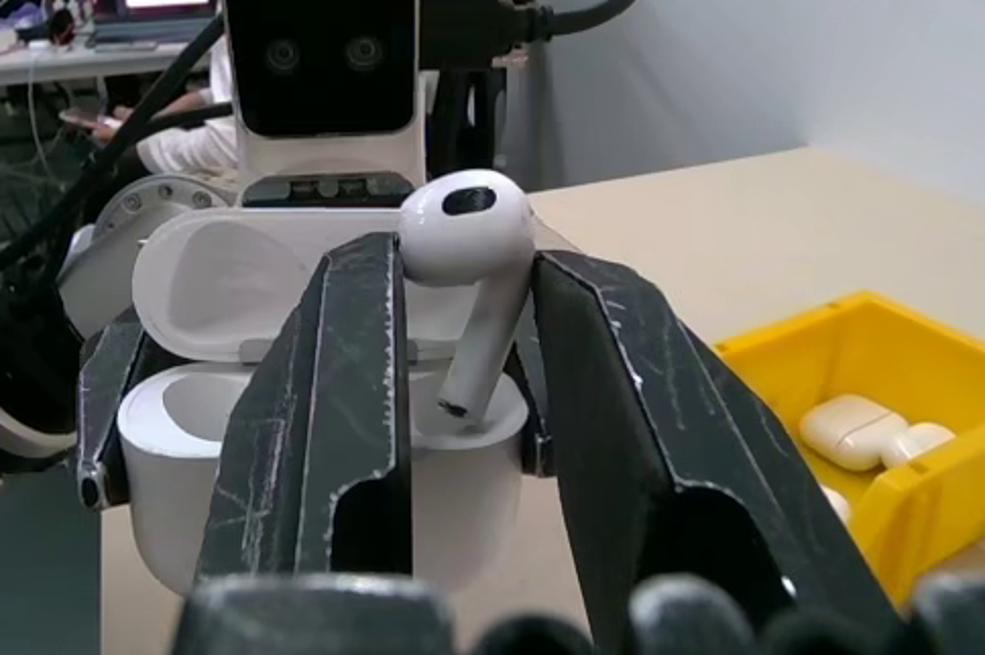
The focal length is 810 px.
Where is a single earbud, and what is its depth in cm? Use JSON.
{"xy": [458, 267], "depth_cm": 9.6}
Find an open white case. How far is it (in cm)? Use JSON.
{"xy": [174, 479], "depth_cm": 10.5}
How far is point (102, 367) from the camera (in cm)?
13.4
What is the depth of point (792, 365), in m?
0.421
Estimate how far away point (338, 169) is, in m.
0.181
